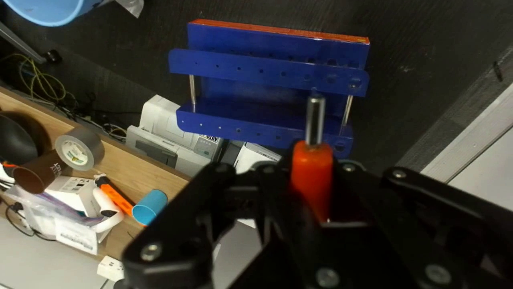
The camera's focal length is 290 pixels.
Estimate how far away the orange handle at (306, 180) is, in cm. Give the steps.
True size ~ 1.8 cm
Edges: (290, 179), (331, 182)
Size in pixels = sqrt((331 - 290)**2 + (182 - 179)**2) = 41 px
Distance from the camera = focal length * true size / size in pixels = 290 * 1.8 / 41 = 12.7 cm
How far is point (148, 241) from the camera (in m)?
0.084
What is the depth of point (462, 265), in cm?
7.9
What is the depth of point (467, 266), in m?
0.079
